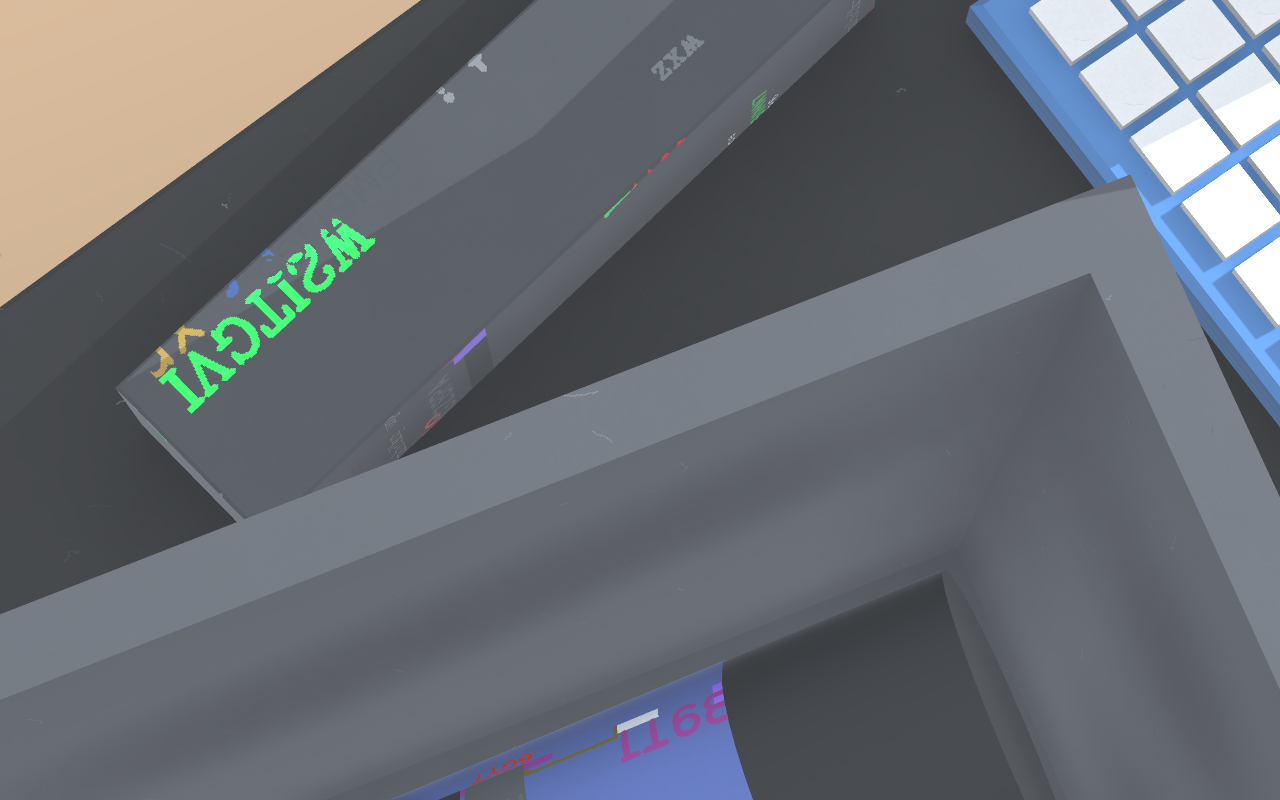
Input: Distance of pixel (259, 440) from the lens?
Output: 64.5 cm from the camera.
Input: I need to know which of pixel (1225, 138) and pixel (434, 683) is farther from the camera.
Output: Pixel (1225, 138), it's more distant.
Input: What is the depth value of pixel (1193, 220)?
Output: It's 67.7 cm away.
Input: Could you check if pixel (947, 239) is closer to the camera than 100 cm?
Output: Yes
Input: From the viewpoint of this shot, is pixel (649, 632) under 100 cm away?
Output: Yes
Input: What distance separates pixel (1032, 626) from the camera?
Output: It's about 61.9 cm away.
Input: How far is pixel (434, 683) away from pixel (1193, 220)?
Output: ~21.4 cm
